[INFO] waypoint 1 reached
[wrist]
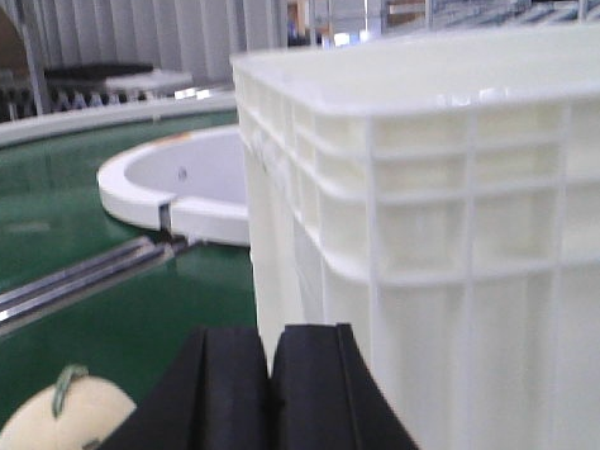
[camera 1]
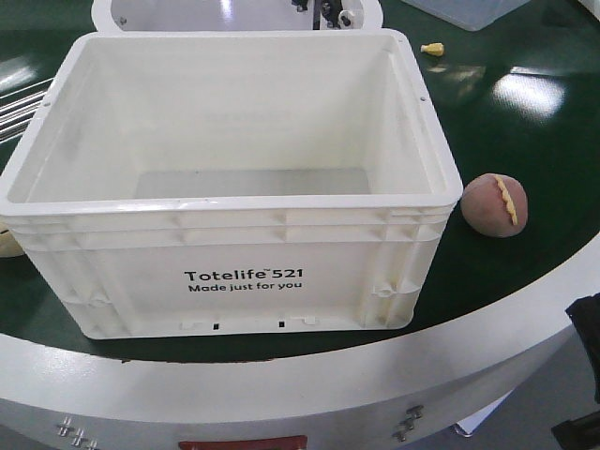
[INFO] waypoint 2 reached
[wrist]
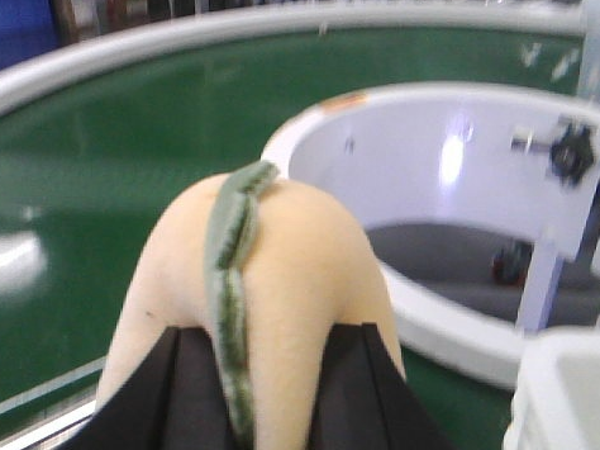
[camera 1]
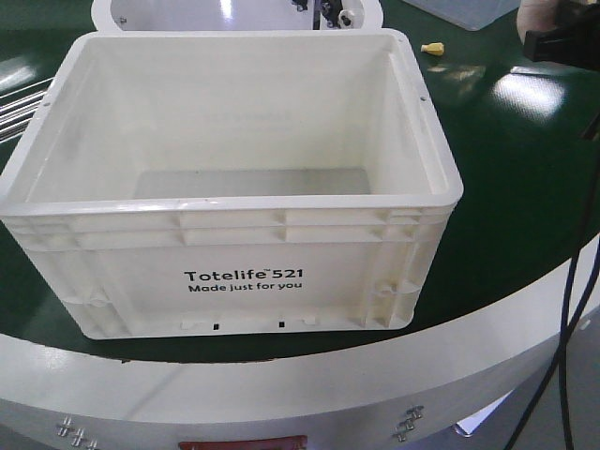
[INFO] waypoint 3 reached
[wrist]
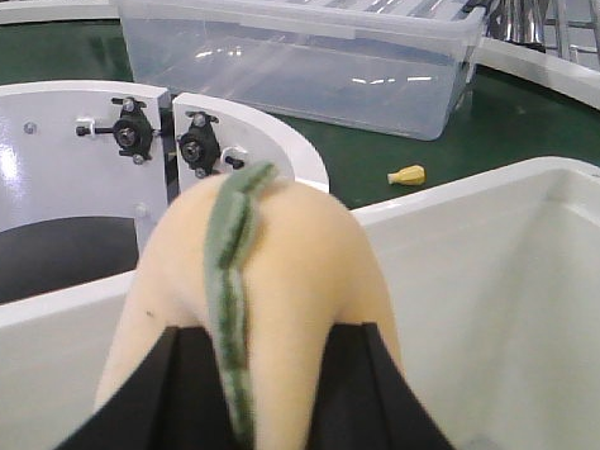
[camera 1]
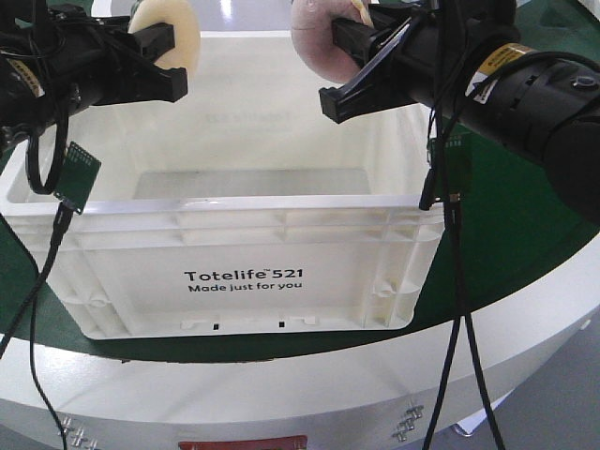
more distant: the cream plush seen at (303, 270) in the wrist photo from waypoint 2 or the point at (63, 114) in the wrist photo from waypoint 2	point at (63, 114) in the wrist photo from waypoint 2
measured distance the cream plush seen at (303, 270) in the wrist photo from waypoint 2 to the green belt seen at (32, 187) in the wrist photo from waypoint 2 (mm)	816
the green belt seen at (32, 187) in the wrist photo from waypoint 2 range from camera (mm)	839
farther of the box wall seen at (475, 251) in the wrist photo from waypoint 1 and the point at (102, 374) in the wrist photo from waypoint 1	point at (102, 374) in the wrist photo from waypoint 1
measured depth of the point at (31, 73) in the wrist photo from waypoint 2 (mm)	1108
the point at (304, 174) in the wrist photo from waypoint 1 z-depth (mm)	237
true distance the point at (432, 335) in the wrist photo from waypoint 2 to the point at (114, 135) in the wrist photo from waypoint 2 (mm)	637
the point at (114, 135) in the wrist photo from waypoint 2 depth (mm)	982
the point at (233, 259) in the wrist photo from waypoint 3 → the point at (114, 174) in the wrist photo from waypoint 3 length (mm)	946
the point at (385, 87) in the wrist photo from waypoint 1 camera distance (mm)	447
